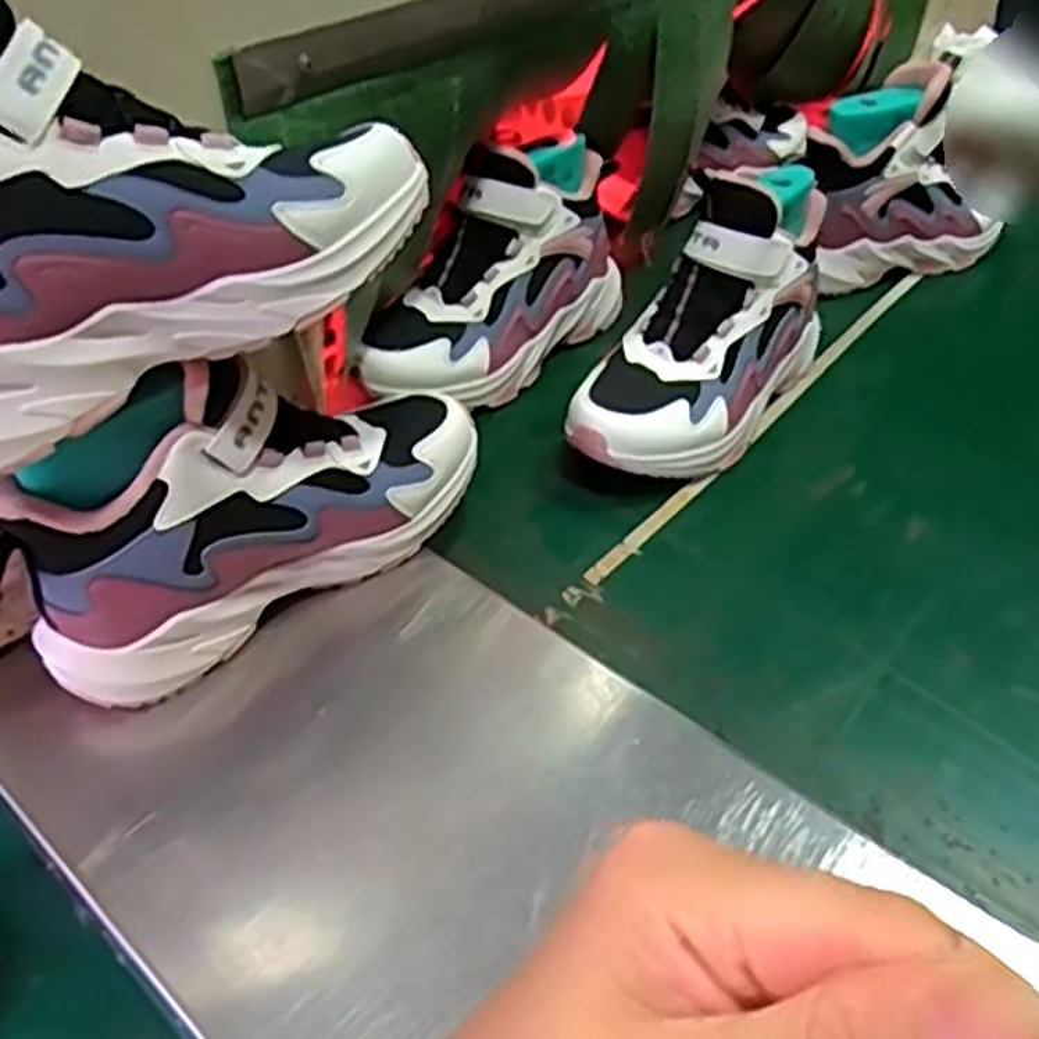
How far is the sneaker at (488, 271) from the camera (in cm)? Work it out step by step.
Opposite edges: (582, 134), (428, 391)
Real size across the view ≈ 21.1 cm
Apparent size = sqrt((582 - 428)^2 + (391 - 134)^2) = 300 px
Focal length ≈ 980 px
Distance = focal length * real size / apparent size = 980 * 21.1 / 300 = 68.9 cm
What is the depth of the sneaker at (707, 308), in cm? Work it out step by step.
Opposite edges: (808, 168), (619, 471)
Real size across the view ≈ 23.4 cm
Apparent size = sqrt((808 - 619)^2 + (471 - 168)^2) = 357 px
Distance = focal length * real size / apparent size = 980 * 23.4 / 357 = 64.2 cm
